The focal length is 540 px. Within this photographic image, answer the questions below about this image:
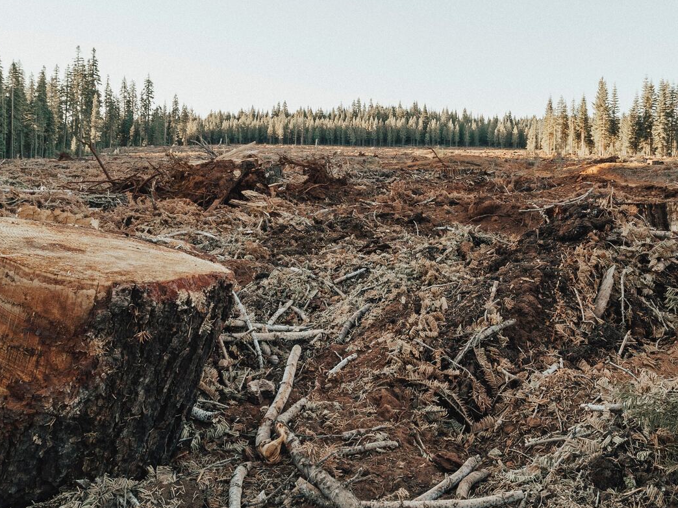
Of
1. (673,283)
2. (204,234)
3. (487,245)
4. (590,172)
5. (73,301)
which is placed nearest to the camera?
(73,301)

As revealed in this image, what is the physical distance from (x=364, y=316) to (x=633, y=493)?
3.20 metres

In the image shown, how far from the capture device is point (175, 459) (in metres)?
3.60

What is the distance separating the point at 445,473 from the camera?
3505 millimetres

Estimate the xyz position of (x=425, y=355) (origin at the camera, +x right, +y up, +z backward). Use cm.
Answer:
(76, -87, -467)

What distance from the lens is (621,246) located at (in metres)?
5.85

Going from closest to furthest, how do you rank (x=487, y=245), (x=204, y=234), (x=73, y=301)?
(x=73, y=301)
(x=487, y=245)
(x=204, y=234)

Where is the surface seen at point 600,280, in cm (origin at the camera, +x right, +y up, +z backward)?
(266, -27, -536)

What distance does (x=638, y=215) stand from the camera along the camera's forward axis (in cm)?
700

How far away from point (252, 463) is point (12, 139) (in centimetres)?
7896

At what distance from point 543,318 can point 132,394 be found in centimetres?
352

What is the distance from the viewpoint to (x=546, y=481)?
10.1ft

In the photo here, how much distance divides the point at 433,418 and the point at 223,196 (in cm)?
744

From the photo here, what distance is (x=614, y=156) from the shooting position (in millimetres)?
53908

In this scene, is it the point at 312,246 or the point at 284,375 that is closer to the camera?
the point at 284,375

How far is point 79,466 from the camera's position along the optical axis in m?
3.12

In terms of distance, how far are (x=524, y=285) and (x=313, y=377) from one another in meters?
2.20

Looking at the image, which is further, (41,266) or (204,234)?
(204,234)

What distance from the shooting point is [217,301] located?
3519 mm

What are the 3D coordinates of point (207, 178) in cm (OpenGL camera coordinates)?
(-261, 152, -1115)

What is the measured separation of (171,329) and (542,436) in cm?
250

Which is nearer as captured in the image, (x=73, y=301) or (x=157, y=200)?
(x=73, y=301)

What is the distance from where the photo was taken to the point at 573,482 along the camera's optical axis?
118 inches
